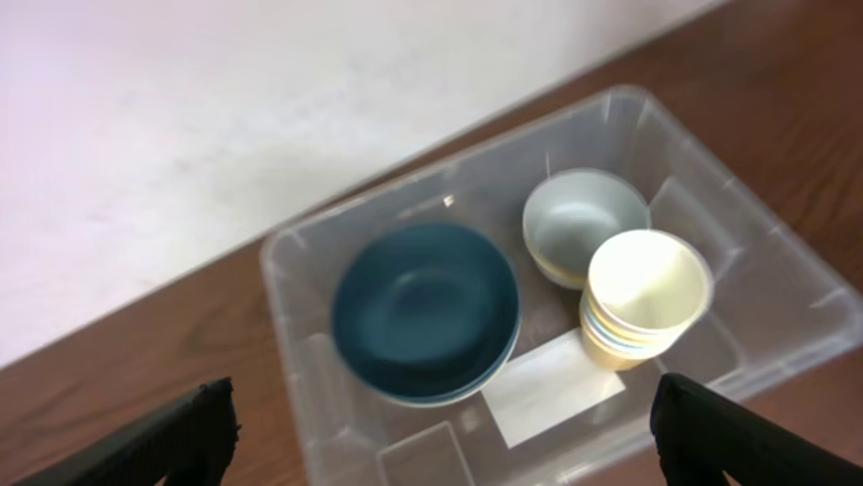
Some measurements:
Operator: Tell the distance of the fingers tips to the white rectangular label. Report lengths in cm.
Robot: 35.6 cm
Operator: left shift needed to align gripper with the pale grey-blue bowl at (580, 222)? True or false?
Robot: false
Operator: How much farther forward along the tool axis is the pale grey-blue bowl at (580, 222) than the fingertips, in cm?
Robot: 36.5 cm
Operator: How far does the hand need to go straight ahead to be even with the dark blue bowl at (425, 311), in cm?
Robot: 28.5 cm
Operator: Estimate the left/right move needed to align the gripper with the dark blue bowl at (425, 311). Report lengths in cm.
Robot: left: 0.8 cm
